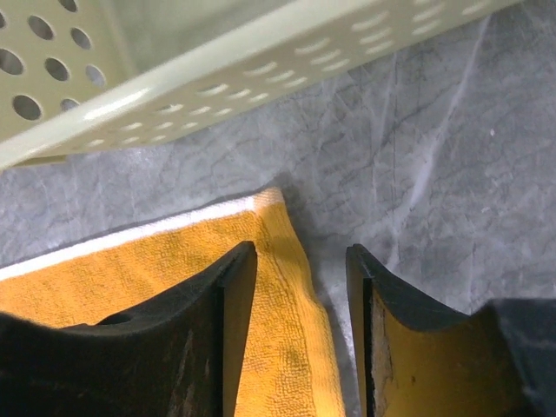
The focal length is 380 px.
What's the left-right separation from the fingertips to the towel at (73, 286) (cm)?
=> It comes to 11.8 cm left.
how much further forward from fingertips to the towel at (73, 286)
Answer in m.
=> About 0.010 m.
